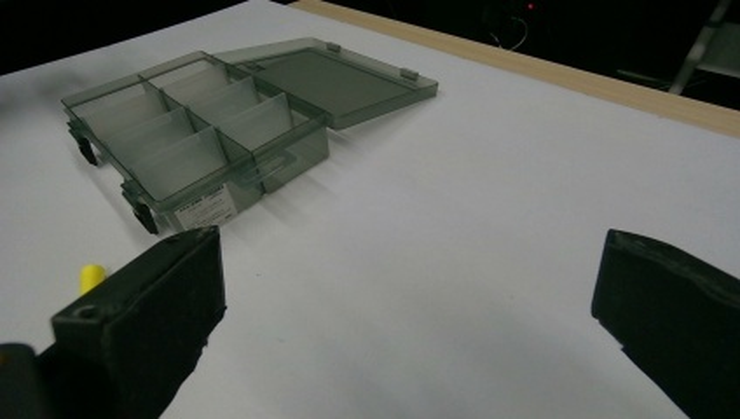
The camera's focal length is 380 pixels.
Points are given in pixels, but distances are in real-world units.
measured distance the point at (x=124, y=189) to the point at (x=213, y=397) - 15 centimeters
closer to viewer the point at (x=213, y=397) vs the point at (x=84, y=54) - the point at (x=213, y=397)
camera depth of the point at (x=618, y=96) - 38 centimeters
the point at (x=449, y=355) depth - 19 centimeters
